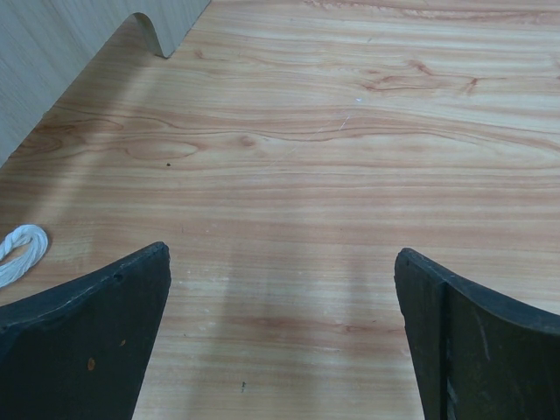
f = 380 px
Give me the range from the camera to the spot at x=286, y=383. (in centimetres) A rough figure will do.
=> 18 centimetres
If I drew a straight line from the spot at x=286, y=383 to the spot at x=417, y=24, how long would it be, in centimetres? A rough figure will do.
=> 27 centimetres
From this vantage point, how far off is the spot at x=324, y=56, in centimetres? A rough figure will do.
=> 27 centimetres
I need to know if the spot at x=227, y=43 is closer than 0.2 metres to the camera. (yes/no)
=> No
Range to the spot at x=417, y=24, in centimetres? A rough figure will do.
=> 29 centimetres
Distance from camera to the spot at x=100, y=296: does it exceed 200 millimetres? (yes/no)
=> No
